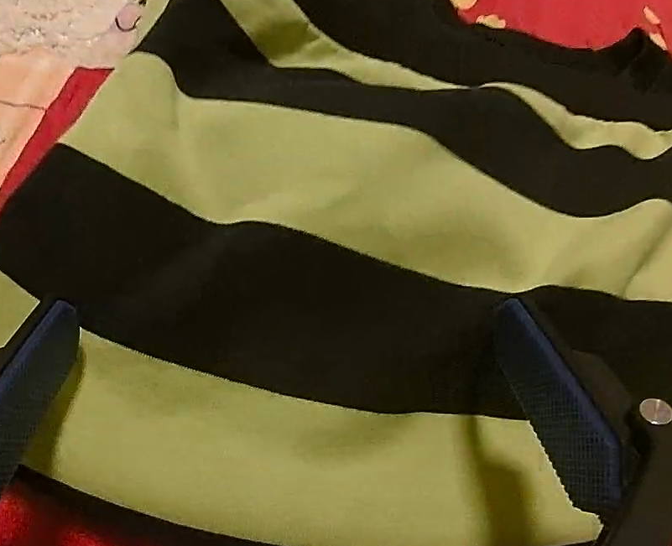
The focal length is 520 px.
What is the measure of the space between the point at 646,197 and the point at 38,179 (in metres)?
0.203

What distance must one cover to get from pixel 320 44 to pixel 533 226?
0.338ft

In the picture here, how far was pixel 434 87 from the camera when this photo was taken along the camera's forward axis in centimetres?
18.6

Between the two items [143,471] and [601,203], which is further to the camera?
[601,203]

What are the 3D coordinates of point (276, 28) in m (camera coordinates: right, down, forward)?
(-0.021, -0.089, 0.173)

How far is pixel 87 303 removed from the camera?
0.117 meters

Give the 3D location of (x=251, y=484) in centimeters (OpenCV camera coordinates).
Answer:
(-1.8, 5.1, 11.4)

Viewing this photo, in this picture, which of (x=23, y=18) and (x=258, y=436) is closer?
(x=258, y=436)

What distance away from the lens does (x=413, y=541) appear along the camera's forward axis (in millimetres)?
112

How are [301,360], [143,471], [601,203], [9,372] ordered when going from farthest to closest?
[601,203], [301,360], [143,471], [9,372]

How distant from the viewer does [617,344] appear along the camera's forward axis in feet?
0.476

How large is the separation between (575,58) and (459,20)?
74 millimetres

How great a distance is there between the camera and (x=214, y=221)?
13.5cm

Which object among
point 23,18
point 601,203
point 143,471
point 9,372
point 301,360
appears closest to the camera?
point 9,372

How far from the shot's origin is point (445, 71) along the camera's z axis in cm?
19.3

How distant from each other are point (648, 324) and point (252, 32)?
0.173 m

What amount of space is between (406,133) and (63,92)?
0.144 metres

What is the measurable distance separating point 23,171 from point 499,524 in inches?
7.49

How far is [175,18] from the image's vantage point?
0.153 m

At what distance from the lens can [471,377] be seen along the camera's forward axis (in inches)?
5.31

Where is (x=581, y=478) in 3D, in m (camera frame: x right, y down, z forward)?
(0.043, 0.038, 0.080)

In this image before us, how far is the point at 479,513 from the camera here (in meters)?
0.118

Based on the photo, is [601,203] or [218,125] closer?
[218,125]
